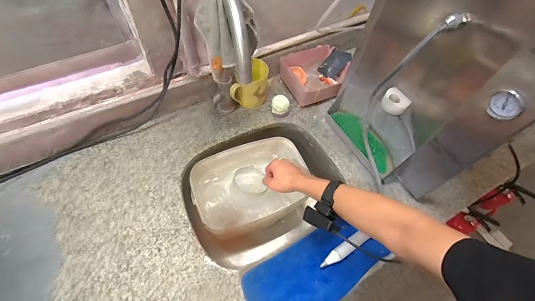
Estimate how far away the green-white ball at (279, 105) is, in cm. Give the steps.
Edges: (280, 94), (280, 115)
True size ~ 5.5 cm
Apparent size = 115 - 94 = 21 px
Focal length ~ 270 px
Depth = focal length * true size / apparent size = 270 * 5.5 / 21 = 70.7 cm
